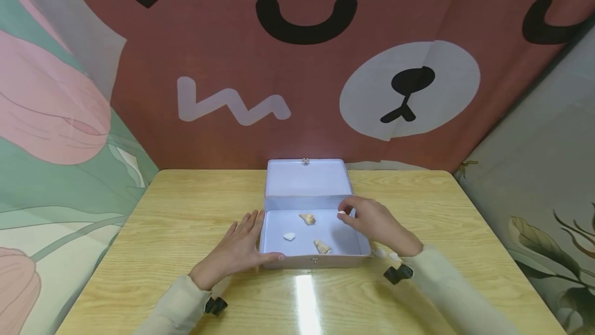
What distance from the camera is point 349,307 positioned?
454mm

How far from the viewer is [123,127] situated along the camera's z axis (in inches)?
22.79

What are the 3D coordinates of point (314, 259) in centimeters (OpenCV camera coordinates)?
(4.2, 22.2, 47.7)

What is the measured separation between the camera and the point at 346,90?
0.535 meters

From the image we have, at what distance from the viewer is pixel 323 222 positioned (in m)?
0.595

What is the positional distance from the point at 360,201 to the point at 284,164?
328mm

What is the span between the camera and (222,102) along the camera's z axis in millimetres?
551

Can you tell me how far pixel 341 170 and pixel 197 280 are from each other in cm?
48.3

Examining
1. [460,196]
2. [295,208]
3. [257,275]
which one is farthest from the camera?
[460,196]

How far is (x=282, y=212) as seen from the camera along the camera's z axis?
617mm

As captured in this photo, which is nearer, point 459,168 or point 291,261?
point 291,261

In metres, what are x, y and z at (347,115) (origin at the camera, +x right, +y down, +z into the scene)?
(0.139, -0.155, 0.590)

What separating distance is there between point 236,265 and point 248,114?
0.391m

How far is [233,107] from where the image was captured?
0.557 metres

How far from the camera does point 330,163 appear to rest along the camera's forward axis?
2.346ft

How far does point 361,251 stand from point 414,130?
0.399 metres

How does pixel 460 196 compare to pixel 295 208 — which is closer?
pixel 295 208

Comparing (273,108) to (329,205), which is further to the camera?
(329,205)

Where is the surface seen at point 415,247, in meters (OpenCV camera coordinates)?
(0.211, 0.155, 0.384)

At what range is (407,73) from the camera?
503 millimetres

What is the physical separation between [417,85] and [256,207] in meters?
0.549

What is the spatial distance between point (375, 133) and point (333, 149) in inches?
5.35

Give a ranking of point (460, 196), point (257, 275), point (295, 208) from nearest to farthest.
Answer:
point (257, 275) < point (295, 208) < point (460, 196)
